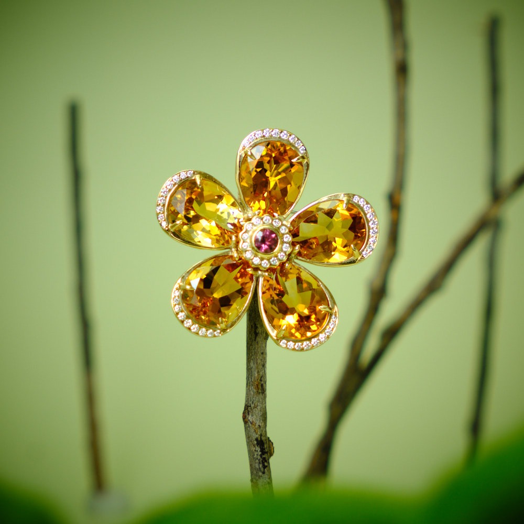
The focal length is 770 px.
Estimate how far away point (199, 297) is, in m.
0.142
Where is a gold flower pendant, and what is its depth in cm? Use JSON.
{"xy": [263, 243], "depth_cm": 14.0}
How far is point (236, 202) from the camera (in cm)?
14.5
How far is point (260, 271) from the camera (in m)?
0.143
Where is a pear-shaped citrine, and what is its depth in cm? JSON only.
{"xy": [294, 303], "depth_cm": 14.5}
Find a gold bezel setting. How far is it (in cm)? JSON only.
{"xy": [252, 250], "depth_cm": 14.0}
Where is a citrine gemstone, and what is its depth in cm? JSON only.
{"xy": [329, 231], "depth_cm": 14.7}
